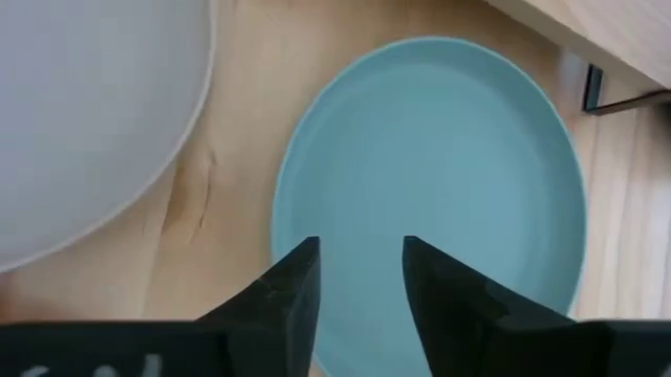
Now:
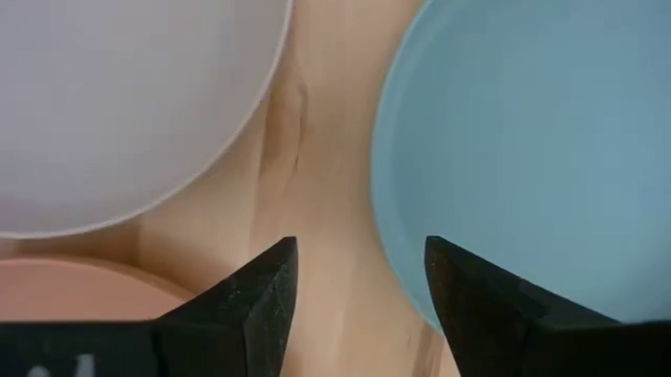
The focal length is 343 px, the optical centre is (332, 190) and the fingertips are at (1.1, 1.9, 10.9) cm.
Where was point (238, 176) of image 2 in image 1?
[137, 236]
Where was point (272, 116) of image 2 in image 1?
[179, 182]
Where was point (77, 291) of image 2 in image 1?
out of view
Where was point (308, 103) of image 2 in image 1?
[217, 169]
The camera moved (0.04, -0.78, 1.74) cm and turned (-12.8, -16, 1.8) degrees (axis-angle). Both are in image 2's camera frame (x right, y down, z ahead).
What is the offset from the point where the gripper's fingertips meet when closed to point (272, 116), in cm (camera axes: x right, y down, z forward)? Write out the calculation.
In image 1: (179, 182)
Lens distortion: small
Corrected for the turn = (179, 182) rotated by (12.8, 16, -1.8) degrees = (280, 110)
Shift in x = 280 − 272 = 8 px, too small to triangulate
Depth by eye ≈ 12.9 cm
Right of the camera = (x − centre x) × depth ÷ focal length = (272 − 332) × 12.9 ÷ 343 = -2.3 cm
Down from the camera = (y − centre y) × depth ÷ focal length = (116 − 190) × 12.9 ÷ 343 = -2.8 cm
Offset = (right, down, depth) − fingertips = (-2.3, -2.8, 12.9) − (1.1, 1.9, 10.9) = (-3.4, -4.7, 2.0) cm
If I closed now, would that point be between the fingertips? no
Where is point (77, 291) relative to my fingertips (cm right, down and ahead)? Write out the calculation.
In image 1: out of view, so can't triangulate
Depth by eye ≈ 12.0 cm
Right of the camera ≈ -9.1 cm
Down from the camera ≈ 3.6 cm
Offset = (right, down, depth) − fingertips = (-9.1, 3.6, 12.0) − (1.1, 1.9, 10.9) = (-10.2, 1.7, 1.1) cm
If I closed now, would that point be between the fingertips? no
